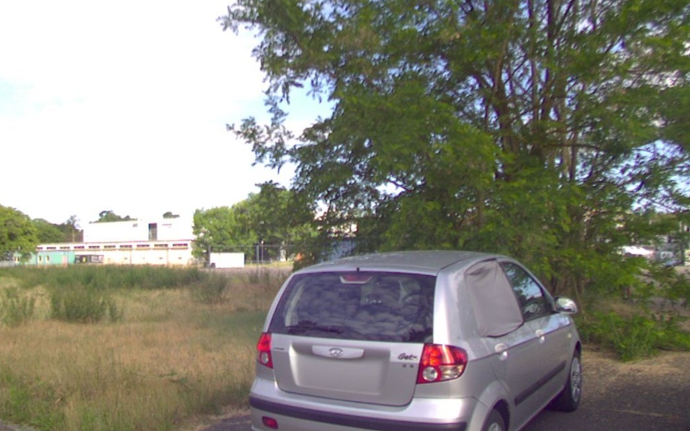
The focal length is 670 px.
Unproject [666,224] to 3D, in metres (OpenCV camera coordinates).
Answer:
(6.87, 0.21, 15.99)

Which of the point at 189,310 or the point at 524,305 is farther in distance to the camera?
the point at 189,310

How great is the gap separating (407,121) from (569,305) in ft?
8.92

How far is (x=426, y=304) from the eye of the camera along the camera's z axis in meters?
4.86

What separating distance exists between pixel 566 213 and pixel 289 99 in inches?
145

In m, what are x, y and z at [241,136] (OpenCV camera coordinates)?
(-1.80, -1.34, 11.59)

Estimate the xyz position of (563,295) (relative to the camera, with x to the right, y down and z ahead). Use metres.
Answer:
(1.73, 0.64, 5.81)

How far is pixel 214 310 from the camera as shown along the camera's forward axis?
15.3 metres

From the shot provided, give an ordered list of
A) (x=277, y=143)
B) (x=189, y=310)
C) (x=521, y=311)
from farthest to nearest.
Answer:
1. (x=189, y=310)
2. (x=277, y=143)
3. (x=521, y=311)

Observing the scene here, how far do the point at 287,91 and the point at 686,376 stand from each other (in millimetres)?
5454

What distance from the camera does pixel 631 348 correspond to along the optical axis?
8.76m

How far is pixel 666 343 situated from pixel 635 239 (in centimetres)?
682

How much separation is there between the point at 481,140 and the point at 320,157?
4.57 metres

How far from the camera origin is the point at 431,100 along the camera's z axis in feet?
27.2

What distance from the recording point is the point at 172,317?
14215 mm

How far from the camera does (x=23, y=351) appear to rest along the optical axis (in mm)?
9578

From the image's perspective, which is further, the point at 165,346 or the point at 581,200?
the point at 165,346

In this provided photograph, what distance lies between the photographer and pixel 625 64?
8433 millimetres

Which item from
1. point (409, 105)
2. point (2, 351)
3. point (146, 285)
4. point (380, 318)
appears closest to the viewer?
point (380, 318)

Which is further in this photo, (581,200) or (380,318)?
(581,200)

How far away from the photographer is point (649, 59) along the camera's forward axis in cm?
930

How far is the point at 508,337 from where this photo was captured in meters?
4.46

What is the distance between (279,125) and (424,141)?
14.3 ft
